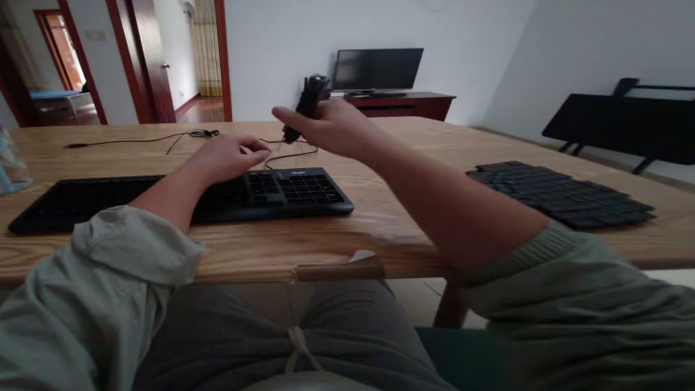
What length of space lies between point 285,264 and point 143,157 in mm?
446

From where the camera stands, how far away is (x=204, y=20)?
430.0 centimetres

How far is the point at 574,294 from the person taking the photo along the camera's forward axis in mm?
254

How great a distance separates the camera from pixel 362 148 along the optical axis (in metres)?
0.289

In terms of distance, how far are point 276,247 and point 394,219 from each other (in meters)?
0.158

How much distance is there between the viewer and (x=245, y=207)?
35.6 cm

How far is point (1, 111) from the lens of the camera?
63.65 inches

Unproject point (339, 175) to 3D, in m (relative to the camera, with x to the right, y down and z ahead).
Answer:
(-0.014, -0.041, 0.483)

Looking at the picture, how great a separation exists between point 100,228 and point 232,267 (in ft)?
0.434

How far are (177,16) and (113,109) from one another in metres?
3.017

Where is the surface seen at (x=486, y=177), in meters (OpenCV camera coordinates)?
(0.199, -0.040, 0.539)

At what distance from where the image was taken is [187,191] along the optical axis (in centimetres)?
27.3

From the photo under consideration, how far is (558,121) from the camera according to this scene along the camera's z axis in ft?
8.839

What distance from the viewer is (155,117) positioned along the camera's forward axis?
245.8cm

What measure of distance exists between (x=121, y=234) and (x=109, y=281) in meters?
0.045

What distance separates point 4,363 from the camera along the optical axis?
120 mm

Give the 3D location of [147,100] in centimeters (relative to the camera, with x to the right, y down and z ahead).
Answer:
(-184.5, -119.5, 224.0)
